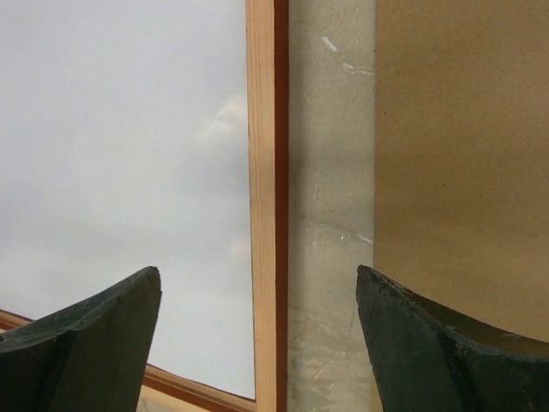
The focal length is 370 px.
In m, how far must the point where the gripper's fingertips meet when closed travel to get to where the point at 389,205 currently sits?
0.078

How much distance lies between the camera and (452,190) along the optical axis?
0.562 feet

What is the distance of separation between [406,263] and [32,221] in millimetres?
297

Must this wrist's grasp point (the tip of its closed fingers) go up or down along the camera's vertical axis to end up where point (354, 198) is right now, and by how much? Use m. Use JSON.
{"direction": "up", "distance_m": 0.032}

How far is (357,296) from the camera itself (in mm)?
148

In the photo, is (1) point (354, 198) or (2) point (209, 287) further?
(2) point (209, 287)

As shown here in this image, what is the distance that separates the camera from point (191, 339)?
26.7cm

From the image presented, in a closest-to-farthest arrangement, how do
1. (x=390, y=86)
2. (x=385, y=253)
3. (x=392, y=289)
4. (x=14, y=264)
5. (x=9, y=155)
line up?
(x=392, y=289), (x=390, y=86), (x=385, y=253), (x=9, y=155), (x=14, y=264)

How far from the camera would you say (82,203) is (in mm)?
276

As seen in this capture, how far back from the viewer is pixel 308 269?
214 mm

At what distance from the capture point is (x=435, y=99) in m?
0.165

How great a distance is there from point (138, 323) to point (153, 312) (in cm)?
1.6

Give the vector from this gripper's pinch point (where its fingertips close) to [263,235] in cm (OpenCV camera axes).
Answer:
(0.0, -1.1, 6.4)

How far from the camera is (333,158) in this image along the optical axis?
191 millimetres

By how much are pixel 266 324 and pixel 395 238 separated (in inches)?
3.59

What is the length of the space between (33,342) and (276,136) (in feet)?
0.484

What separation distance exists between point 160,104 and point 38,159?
13.2 centimetres

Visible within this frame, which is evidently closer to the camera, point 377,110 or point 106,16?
point 377,110

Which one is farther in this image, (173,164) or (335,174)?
(173,164)

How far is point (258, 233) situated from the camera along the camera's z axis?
8.43 inches

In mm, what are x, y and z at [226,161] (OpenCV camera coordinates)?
(-28, -26, 216)

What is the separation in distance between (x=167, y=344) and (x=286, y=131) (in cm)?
18.8

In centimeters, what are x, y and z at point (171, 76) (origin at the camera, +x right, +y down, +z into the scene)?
(-6.0, -7.5, 21.6)

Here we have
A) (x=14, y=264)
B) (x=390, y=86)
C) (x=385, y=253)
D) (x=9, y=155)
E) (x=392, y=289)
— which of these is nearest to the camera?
(x=392, y=289)

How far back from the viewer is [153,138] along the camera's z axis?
0.233m

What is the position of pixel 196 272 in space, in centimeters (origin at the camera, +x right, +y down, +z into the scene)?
(-5.3, 4.5, 24.8)

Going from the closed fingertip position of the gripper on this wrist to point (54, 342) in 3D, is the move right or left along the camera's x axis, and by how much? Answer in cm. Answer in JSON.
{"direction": "left", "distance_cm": 3.7}
